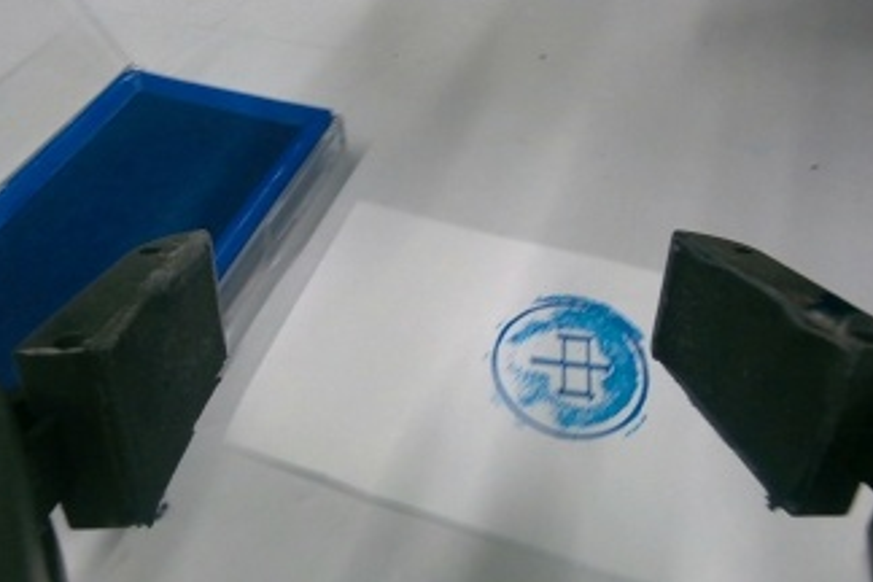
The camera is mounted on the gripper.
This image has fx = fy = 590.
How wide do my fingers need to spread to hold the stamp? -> 1.6 in
